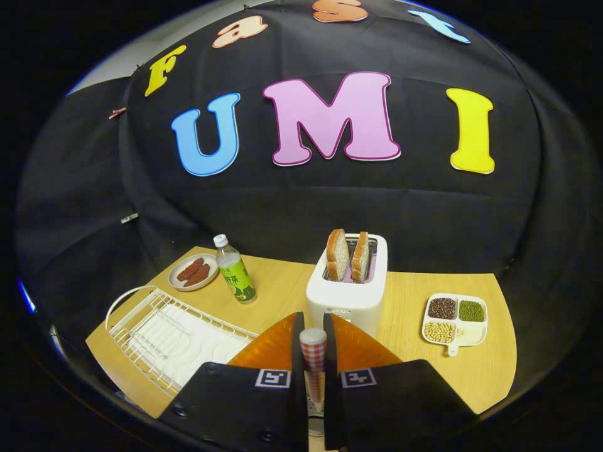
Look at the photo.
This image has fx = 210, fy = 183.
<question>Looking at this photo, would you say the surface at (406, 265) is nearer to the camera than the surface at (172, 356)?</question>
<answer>nope</answer>
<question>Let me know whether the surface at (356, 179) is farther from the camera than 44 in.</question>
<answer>nope</answer>
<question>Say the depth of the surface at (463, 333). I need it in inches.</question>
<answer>9.8 in</answer>
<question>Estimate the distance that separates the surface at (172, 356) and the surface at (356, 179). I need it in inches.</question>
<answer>27.0 in</answer>
